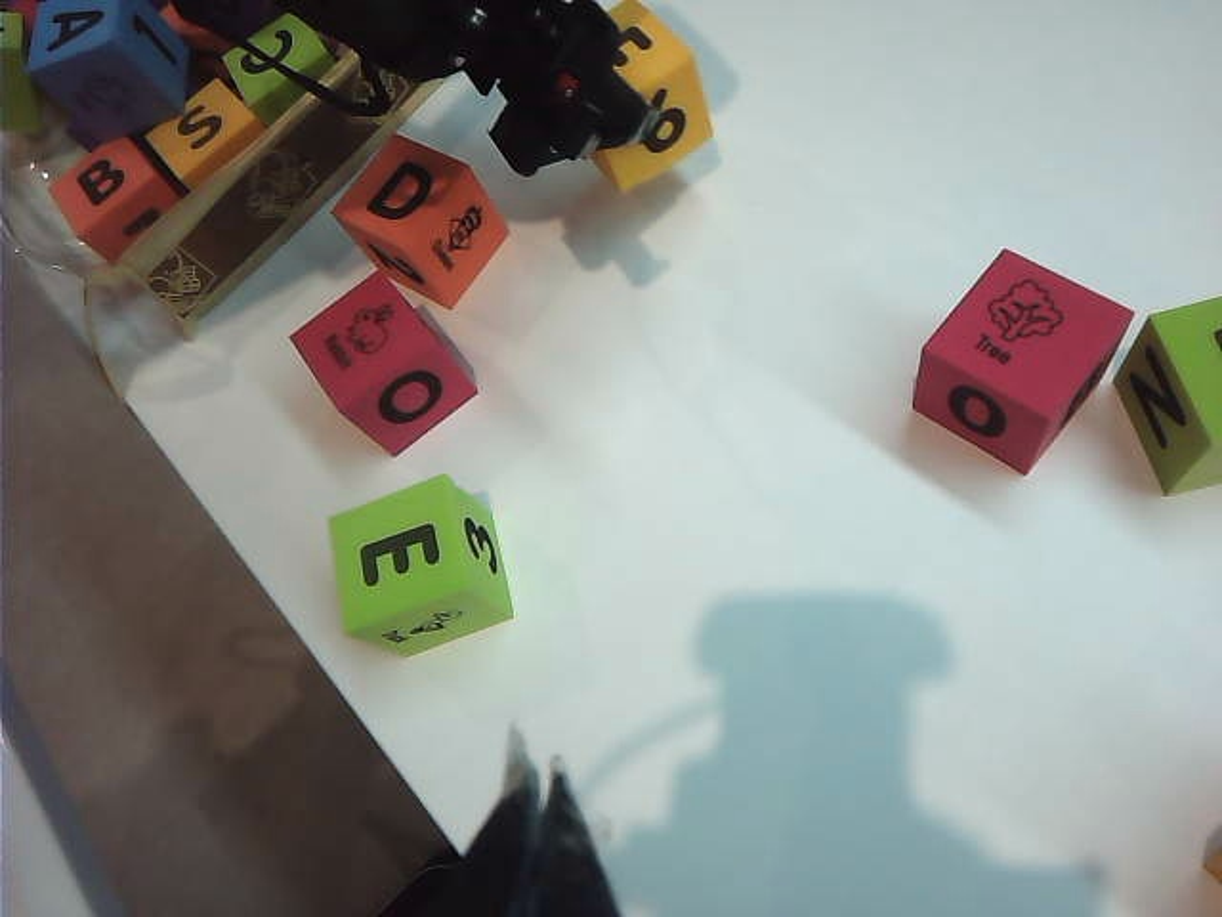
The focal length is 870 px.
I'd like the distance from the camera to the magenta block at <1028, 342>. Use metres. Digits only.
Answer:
0.304
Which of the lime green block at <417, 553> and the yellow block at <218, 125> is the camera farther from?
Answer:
yellow block
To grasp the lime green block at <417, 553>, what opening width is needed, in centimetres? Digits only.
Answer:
6.6
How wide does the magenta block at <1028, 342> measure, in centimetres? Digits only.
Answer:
5.3
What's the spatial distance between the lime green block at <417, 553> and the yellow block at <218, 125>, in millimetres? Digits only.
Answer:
273
